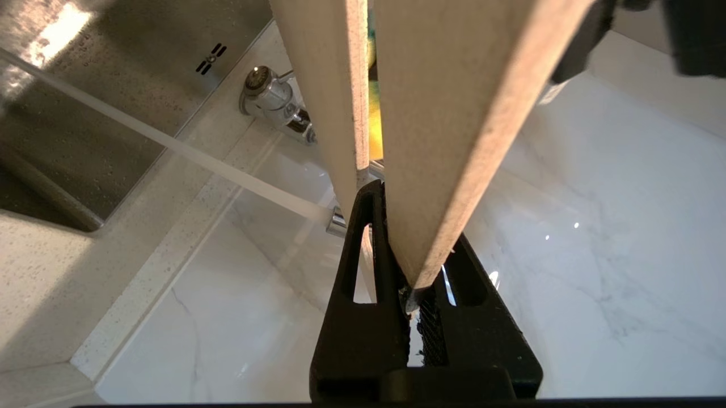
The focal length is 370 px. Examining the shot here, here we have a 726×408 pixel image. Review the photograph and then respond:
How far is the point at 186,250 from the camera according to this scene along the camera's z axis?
496 millimetres

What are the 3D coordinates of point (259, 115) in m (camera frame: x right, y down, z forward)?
(-0.146, -0.124, 0.511)

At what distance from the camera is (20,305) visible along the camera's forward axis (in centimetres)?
34.9

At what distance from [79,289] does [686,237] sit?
0.759 meters

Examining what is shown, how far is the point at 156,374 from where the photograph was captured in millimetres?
457

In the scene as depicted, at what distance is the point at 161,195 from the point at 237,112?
147 millimetres

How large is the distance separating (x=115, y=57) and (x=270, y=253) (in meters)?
0.321

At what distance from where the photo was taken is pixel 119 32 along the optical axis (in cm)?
47.4

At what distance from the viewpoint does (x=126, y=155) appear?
434 mm

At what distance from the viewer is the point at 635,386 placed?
0.438m

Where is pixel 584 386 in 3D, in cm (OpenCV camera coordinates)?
(27.0, 22.3, 44.0)

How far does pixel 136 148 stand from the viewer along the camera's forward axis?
1.435 feet

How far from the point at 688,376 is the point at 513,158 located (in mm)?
340

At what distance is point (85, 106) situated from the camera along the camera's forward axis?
17.62 inches

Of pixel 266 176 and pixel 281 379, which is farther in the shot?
pixel 266 176
